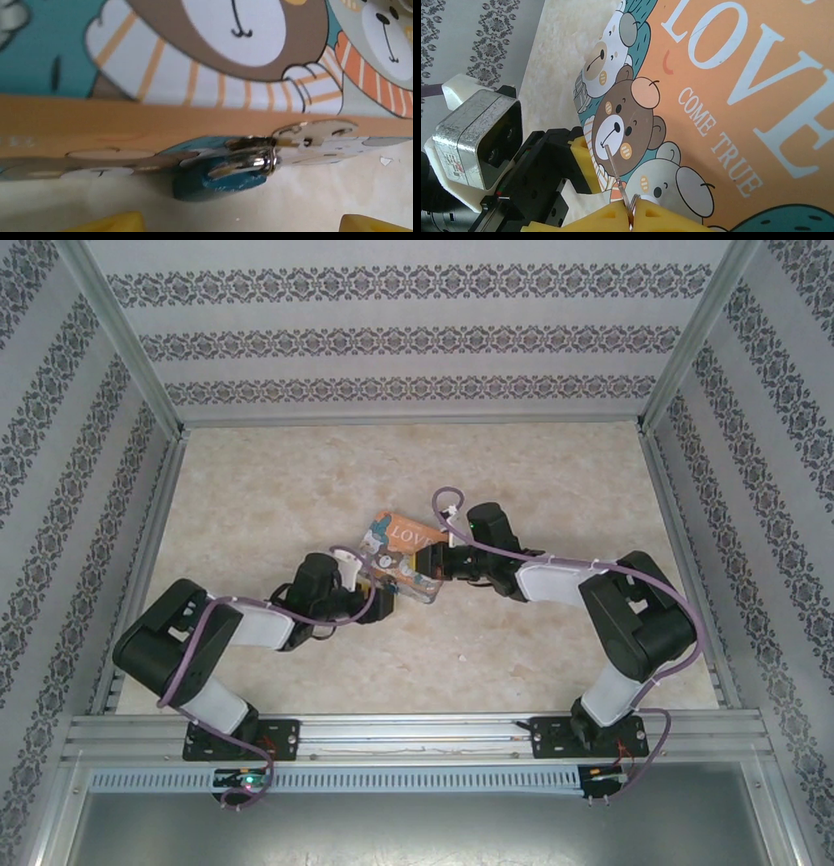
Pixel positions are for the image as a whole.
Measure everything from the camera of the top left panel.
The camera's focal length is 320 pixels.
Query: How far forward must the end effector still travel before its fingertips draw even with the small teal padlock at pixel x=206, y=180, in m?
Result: 0.008 m
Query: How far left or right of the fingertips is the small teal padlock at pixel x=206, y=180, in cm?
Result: Left 1.1 cm
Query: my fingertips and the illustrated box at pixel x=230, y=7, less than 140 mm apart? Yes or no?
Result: Yes
